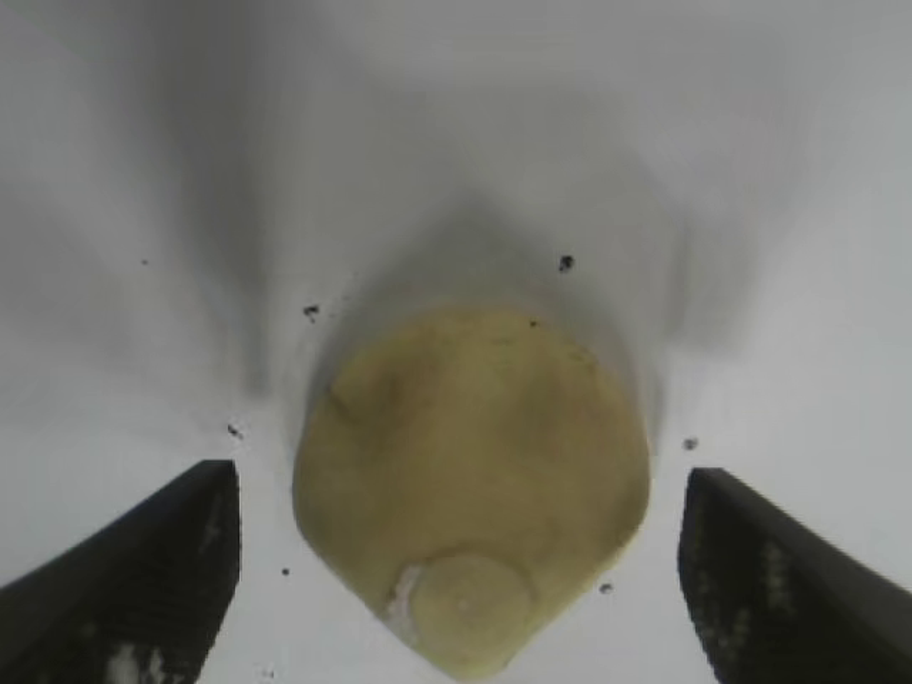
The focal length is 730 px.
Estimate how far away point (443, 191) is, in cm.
13.1
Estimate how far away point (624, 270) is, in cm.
13.5
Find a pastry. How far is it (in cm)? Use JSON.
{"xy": [470, 486], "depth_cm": 10.6}
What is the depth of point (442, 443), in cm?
10.9
